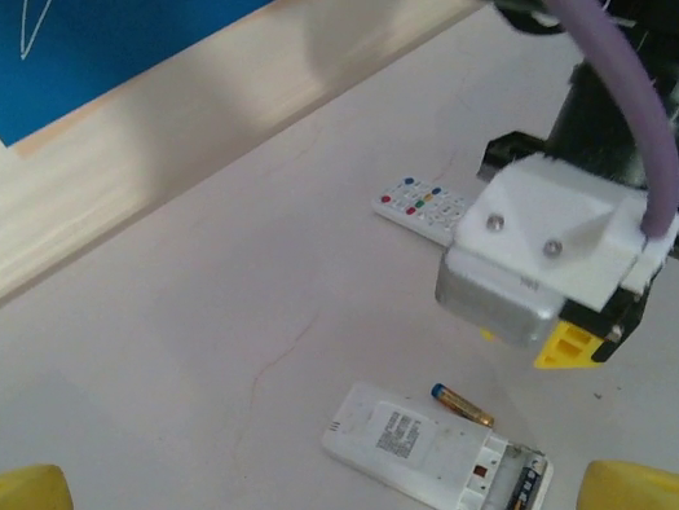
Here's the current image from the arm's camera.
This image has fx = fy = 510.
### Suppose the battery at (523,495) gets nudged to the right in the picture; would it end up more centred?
no

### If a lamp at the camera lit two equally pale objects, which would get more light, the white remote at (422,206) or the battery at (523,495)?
the battery

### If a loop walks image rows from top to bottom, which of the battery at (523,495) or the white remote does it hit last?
the battery

